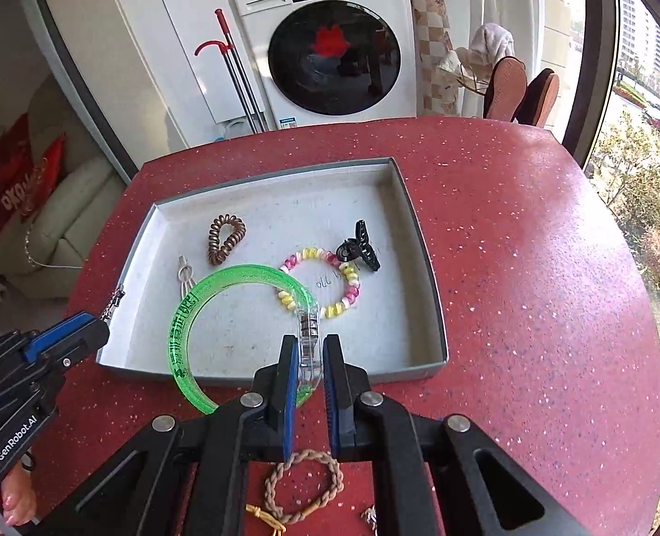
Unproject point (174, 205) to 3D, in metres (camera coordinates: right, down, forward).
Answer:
(-0.187, -0.078, 0.306)

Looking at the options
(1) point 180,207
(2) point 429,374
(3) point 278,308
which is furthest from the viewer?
(1) point 180,207

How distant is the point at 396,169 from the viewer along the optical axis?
0.877ft

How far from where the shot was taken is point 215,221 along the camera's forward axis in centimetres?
27.7

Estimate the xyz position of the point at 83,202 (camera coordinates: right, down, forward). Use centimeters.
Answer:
(-89.1, -24.8, 73.8)

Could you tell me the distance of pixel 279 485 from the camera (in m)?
0.156

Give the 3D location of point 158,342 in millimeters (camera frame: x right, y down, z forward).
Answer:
(-162, 71, 231)

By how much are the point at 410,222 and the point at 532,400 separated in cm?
18.1

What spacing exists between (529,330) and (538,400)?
5.9cm

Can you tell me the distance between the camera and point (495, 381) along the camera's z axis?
0.580 ft

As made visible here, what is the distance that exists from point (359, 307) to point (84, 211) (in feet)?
3.587

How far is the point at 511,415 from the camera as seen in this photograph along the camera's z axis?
0.159 metres

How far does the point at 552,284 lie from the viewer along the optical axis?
20.9 centimetres

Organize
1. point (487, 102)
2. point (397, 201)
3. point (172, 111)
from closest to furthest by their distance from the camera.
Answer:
1. point (397, 201)
2. point (487, 102)
3. point (172, 111)

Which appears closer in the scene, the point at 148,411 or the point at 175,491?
the point at 175,491

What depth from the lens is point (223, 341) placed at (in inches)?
8.77

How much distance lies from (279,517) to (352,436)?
0.492 feet

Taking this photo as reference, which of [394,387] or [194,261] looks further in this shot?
[194,261]

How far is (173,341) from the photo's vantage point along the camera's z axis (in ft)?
0.394

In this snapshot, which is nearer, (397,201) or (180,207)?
(397,201)

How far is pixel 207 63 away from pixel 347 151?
95.5 centimetres

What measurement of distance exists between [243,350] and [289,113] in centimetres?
111.4

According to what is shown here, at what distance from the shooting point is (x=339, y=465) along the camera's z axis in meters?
0.162
